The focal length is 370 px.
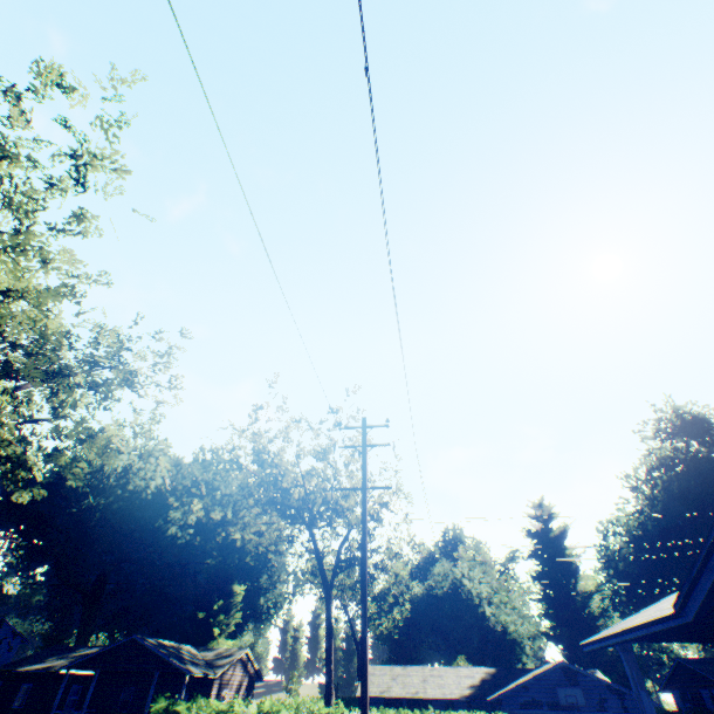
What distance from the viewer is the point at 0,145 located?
11819 millimetres

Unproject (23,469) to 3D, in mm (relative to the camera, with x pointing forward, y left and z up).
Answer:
(13352, 12123, -4133)

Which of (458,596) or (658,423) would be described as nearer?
(658,423)

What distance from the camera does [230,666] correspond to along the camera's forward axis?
3391 cm

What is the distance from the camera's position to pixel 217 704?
2092cm

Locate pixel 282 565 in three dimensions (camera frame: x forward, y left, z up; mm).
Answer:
(66157, 13379, -37417)

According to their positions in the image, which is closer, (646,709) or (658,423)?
(646,709)

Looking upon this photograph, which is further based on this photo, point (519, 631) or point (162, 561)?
point (519, 631)

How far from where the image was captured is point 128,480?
56.6 meters

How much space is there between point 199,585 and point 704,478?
66.2 m

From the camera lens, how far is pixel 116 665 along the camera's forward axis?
94.1ft

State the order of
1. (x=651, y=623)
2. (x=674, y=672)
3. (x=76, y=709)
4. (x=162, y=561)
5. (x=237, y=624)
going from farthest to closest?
(x=237, y=624) → (x=162, y=561) → (x=674, y=672) → (x=76, y=709) → (x=651, y=623)

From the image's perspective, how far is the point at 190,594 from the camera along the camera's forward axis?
53.6 metres

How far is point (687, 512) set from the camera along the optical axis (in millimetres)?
40117

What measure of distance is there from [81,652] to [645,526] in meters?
59.5

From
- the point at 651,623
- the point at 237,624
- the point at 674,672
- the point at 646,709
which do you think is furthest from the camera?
the point at 237,624

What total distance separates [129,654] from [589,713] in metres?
34.2

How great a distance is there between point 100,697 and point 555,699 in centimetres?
3679

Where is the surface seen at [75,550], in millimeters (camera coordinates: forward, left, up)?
(45799, 35170, -24247)

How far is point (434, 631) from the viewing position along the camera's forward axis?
56.9 meters

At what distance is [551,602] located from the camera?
147ft

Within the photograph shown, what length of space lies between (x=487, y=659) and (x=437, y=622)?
8358mm

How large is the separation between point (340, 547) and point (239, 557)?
2850 cm
